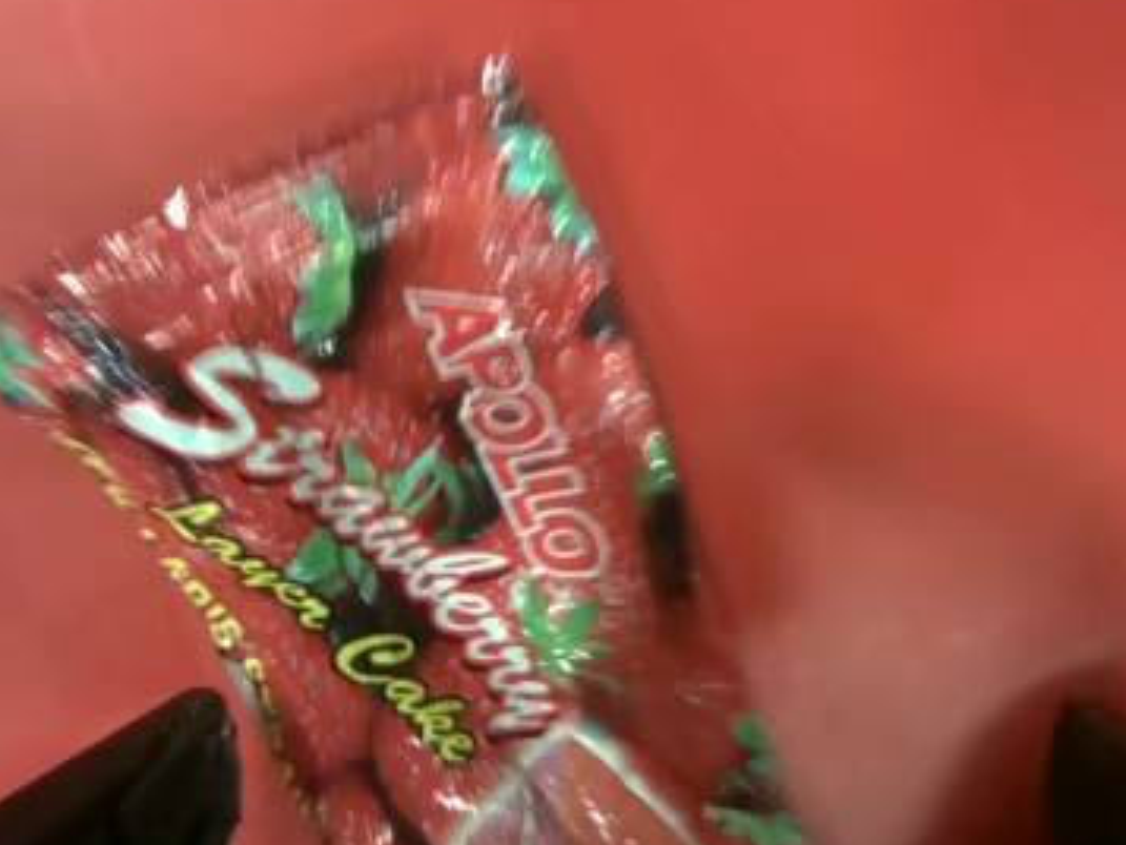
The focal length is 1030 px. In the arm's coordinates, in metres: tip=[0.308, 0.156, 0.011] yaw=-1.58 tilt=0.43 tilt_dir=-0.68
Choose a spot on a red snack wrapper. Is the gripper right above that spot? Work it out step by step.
Red snack wrapper: at (323, 364)
Going straight down, the gripper lands at: (595, 672)
Offset right in the image ≈ -0.028 m
Offset up in the image ≈ 0.034 m
Image right, in the arm's axes = (cos(yaw), sin(yaw)) = (cos(-1.58), sin(-1.58)) = (-0.009, -1.000)
Image up, in the arm's axes = (-sin(yaw), cos(yaw)) = (1.000, -0.009)
Move = offset right × image right + offset up × image up = -0.028 × (-0.009, -1.000) + 0.034 × (1.000, -0.009) = (0.034, 0.028) m
Goal = tip + move = (0.308, 0.156) + (0.034, 0.028) = (0.342, 0.184) m
Length of the move = √(0.034² + 0.028²) = 0.044 m
Lined up (within 0.02 m)? 0.044 ≥ 0.02, so no
